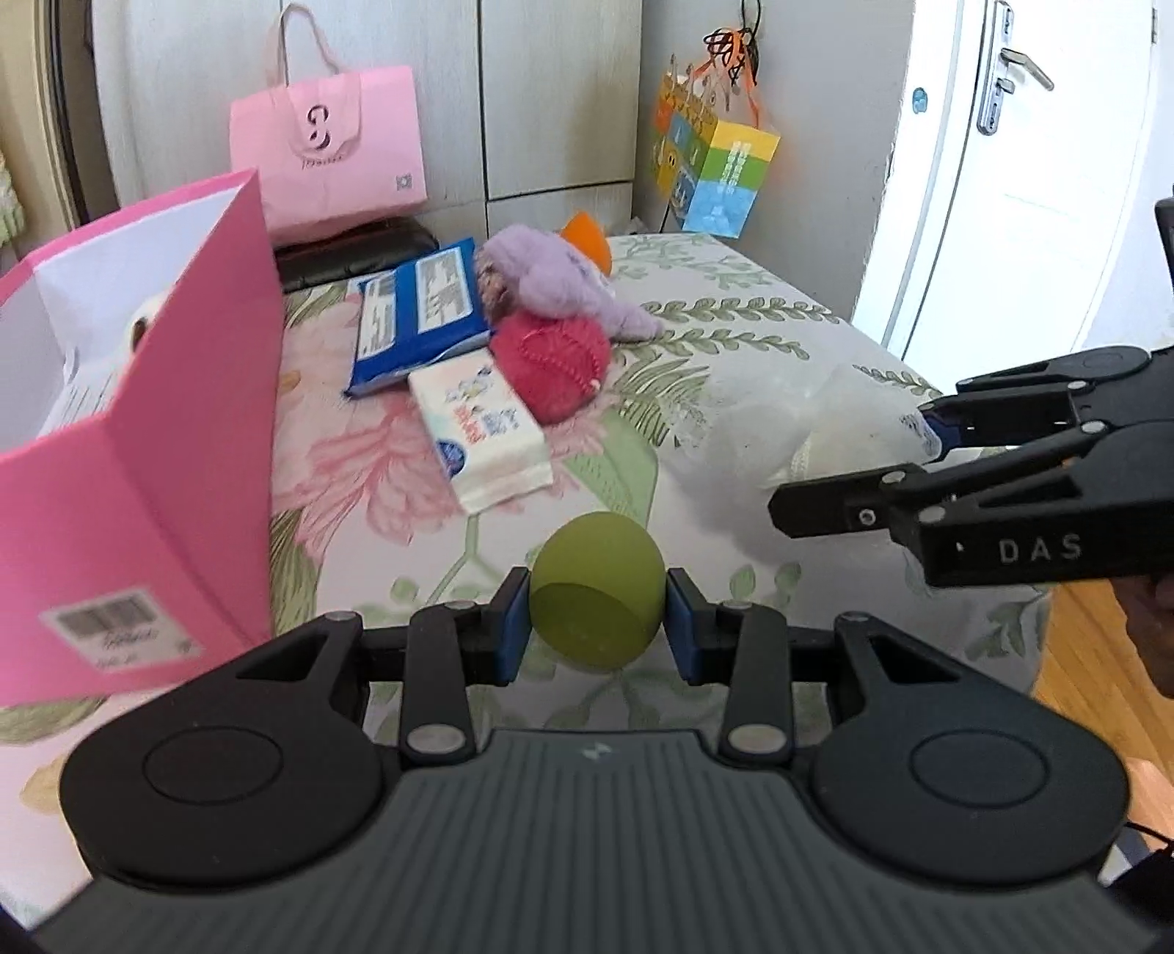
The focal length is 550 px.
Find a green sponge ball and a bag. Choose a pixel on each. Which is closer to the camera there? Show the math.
Green sponge ball: at (596, 581), depth ≈ 12.8 cm
Bag: at (332, 147), depth ≈ 68.5 cm
Comparison: 12.8 < 68.5
Closer to the camera: green sponge ball
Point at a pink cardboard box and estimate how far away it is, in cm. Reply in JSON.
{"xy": [136, 514], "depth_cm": 9.7}
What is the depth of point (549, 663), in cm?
16.8
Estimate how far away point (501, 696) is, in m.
0.157
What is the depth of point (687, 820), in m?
0.047
